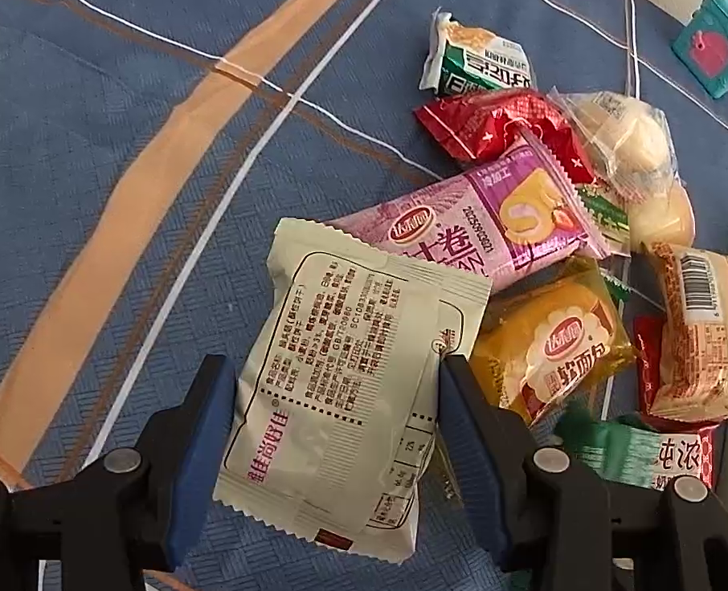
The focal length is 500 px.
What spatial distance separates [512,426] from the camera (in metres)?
0.090

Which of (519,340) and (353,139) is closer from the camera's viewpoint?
(519,340)

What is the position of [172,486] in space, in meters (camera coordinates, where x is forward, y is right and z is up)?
(0.071, -0.030, -0.032)

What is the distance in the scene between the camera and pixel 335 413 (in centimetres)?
11.4

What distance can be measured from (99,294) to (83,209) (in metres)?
0.039

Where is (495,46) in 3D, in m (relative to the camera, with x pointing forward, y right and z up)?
(0.248, 0.077, 0.139)

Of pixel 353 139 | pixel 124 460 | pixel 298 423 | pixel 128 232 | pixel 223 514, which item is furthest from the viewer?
pixel 353 139

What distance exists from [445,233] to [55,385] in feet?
0.516

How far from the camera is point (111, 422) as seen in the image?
15.8cm

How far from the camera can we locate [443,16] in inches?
9.73

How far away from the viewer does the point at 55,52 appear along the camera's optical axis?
200mm

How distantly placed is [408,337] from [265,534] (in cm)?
9.7

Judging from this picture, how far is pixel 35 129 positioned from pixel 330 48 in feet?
0.529

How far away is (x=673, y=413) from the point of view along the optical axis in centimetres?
19.0

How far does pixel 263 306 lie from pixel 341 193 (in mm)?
63

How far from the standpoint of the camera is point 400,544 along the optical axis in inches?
4.51

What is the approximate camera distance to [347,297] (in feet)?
0.401

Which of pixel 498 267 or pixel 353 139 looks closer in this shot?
pixel 498 267

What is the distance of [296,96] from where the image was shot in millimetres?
227

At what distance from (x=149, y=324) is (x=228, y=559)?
0.303ft

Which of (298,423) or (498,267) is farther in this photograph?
(498,267)

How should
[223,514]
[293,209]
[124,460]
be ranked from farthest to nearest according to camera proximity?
[293,209] > [223,514] > [124,460]

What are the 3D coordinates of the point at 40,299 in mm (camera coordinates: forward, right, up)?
(163, -125, -5)
